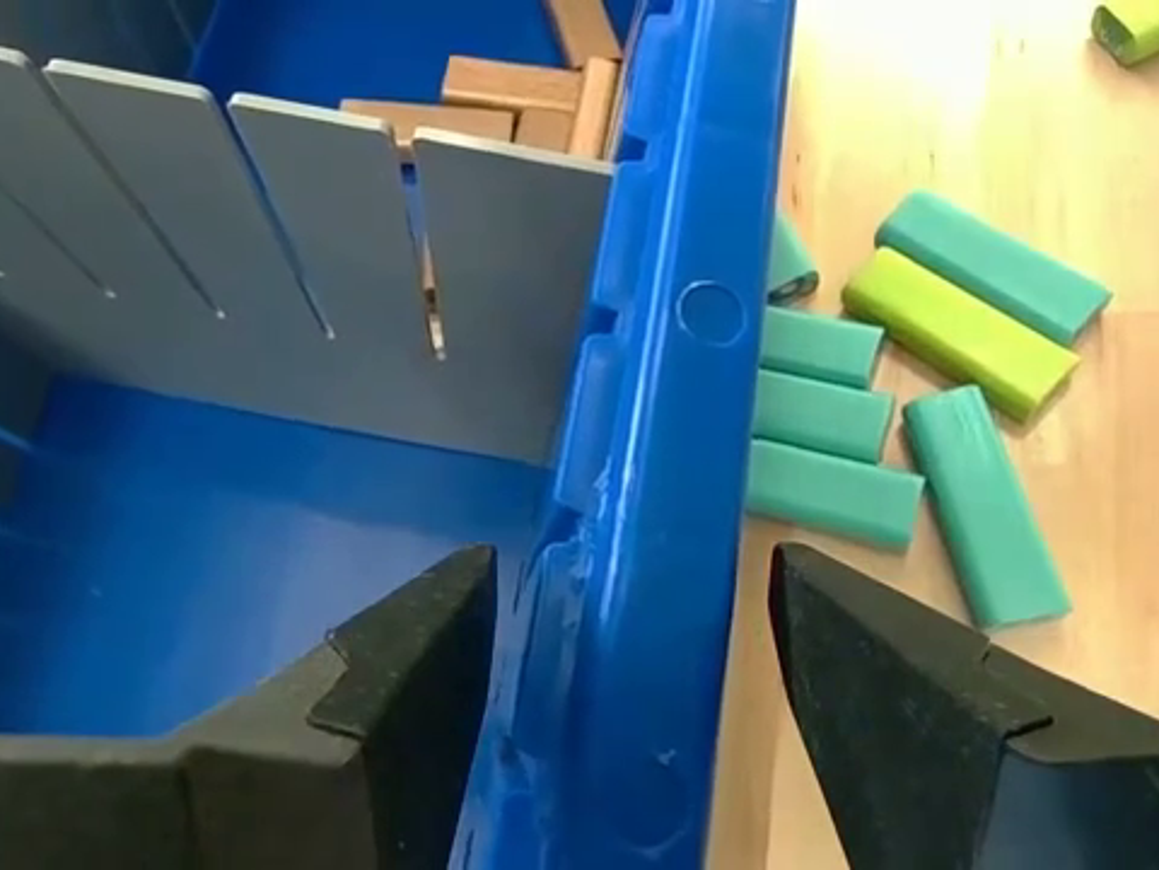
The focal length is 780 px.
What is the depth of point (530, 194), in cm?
14.6
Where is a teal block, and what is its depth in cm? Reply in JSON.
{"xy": [1008, 571], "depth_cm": 23.3}
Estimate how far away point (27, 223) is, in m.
0.189
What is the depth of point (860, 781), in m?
0.080
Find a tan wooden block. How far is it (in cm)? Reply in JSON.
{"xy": [486, 83], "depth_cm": 31.2}
